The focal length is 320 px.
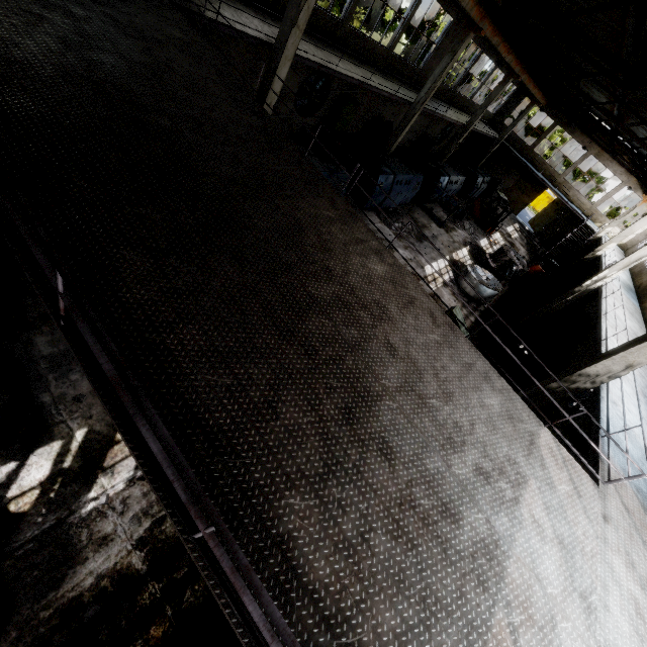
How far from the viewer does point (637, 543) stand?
473cm

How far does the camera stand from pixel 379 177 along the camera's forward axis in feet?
49.7

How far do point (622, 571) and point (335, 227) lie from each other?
621cm

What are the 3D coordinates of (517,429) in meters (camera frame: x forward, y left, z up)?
(4.82, -2.89, -1.58)

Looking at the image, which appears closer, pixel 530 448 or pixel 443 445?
pixel 443 445

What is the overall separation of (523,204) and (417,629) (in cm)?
4041

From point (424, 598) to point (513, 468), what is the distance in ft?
7.54

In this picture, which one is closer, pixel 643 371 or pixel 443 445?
pixel 443 445

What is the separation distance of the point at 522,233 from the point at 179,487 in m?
37.4

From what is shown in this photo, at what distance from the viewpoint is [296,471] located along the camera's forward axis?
2771 millimetres

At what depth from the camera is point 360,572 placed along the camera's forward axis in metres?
2.57

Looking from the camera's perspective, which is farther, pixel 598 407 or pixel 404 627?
pixel 598 407

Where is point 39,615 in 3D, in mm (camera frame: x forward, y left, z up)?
(4199, 3681, -3786)

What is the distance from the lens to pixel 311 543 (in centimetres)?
251

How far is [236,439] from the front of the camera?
267cm

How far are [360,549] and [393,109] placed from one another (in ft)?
80.4

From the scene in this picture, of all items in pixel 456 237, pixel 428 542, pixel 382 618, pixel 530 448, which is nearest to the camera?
pixel 382 618

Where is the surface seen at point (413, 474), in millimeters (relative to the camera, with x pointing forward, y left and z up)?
(3385, -947, -1581)

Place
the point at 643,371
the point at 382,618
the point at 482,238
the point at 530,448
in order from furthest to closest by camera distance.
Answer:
the point at 482,238
the point at 643,371
the point at 530,448
the point at 382,618

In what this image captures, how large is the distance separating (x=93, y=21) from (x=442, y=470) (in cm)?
843

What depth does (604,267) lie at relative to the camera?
1838 cm

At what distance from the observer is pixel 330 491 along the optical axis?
2.82 m

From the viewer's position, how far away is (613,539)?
14.7 ft
